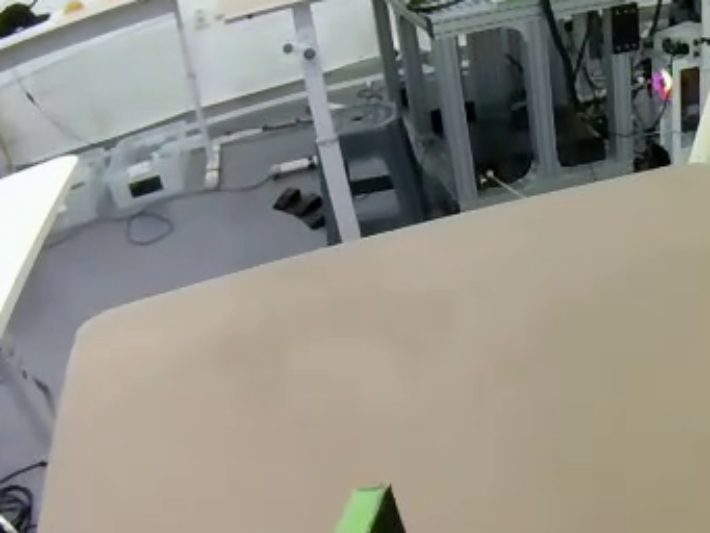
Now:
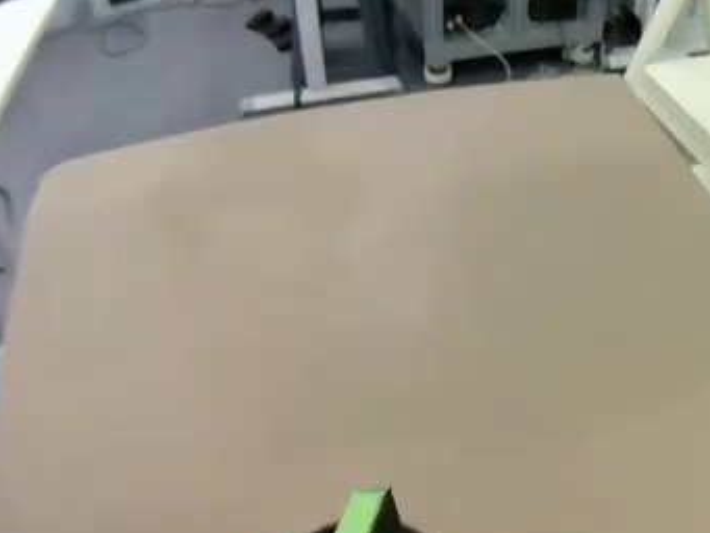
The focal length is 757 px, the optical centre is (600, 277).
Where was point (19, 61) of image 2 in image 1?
[45, 219]
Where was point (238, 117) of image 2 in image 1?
hidden
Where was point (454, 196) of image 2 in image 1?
[561, 298]
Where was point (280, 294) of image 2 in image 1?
[378, 424]
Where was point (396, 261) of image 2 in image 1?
[510, 372]
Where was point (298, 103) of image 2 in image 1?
hidden
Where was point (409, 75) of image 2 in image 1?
hidden
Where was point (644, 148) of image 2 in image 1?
out of view
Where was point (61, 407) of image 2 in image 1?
out of view
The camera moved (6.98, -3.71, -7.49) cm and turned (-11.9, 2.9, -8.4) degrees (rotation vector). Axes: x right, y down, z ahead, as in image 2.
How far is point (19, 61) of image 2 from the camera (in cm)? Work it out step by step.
In image 1: (45, 219)
Lens distortion: too large to triangulate
Depth ≈ 73.3 cm
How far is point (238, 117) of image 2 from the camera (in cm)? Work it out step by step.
In image 1: hidden, so can't triangulate
Depth ≈ 226.6 cm
